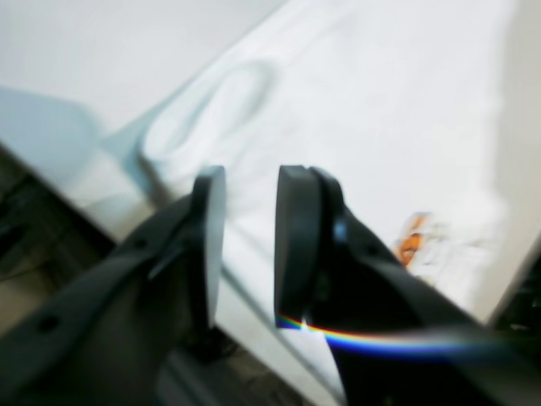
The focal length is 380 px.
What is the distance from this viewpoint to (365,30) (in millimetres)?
244

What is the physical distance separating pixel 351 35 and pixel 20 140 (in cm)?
19.1

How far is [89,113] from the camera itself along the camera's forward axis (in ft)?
0.484

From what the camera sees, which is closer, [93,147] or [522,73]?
[93,147]

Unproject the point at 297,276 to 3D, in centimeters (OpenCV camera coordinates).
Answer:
(0.7, 1.8, 9.6)

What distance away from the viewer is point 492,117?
45.0 cm

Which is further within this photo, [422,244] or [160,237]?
[422,244]

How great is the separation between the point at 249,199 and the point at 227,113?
5.3cm

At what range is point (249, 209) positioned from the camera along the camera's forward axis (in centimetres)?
22.4

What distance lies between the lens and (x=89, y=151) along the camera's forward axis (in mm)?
152

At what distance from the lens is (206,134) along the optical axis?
185 millimetres

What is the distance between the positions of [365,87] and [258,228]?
0.122m

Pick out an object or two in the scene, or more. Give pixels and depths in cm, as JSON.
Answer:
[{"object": "t-shirt", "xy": [380, 86], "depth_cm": 27.5}]

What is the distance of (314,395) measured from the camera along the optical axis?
0.366m

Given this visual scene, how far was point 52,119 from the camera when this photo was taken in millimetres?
140

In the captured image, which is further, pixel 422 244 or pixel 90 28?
pixel 422 244

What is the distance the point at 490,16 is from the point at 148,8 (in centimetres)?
34.1

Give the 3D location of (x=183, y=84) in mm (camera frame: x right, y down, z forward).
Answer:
(-39, -53, 171)
